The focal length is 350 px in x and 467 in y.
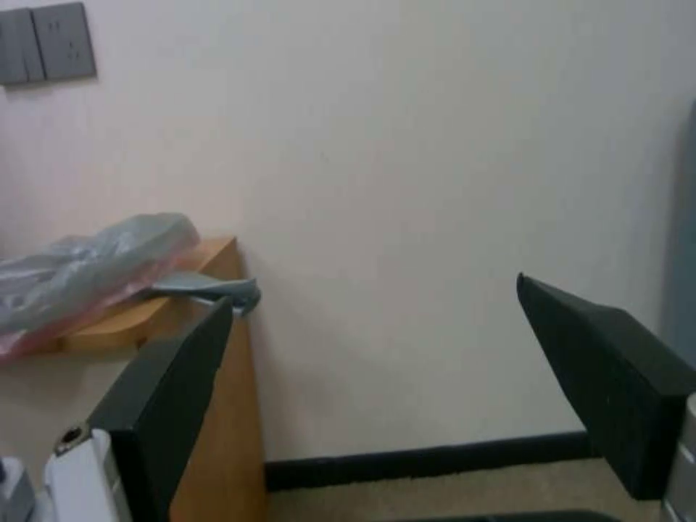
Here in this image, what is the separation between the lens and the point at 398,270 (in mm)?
703

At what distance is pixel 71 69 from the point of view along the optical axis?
622 millimetres

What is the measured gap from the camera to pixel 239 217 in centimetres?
67.9

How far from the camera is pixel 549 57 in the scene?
24.83 inches

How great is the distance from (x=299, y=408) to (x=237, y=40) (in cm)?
55.6

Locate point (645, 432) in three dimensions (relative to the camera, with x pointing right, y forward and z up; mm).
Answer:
(63, 74, -27)

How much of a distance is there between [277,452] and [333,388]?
17.3cm

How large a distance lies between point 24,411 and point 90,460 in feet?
1.470

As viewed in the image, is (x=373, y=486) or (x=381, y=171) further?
(x=373, y=486)

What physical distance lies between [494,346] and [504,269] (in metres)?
0.126

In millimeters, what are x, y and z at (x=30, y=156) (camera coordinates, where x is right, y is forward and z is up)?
(-595, 651, 148)

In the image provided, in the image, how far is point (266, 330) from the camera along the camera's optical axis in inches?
28.50

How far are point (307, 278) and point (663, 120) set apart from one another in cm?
70.4

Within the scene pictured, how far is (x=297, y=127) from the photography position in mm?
650

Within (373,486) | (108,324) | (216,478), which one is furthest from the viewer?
(373,486)

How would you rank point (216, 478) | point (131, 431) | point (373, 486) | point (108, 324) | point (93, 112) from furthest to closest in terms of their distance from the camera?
point (373, 486) > point (93, 112) > point (216, 478) > point (108, 324) > point (131, 431)

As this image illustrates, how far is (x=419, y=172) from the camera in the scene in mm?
667

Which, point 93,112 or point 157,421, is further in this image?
point 93,112

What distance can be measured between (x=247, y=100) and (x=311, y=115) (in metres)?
0.117

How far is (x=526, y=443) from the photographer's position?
77.5cm

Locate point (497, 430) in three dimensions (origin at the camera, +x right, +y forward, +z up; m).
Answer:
(0.326, 0.775, -0.278)

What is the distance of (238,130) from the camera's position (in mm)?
650

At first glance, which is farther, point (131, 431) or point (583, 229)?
point (583, 229)
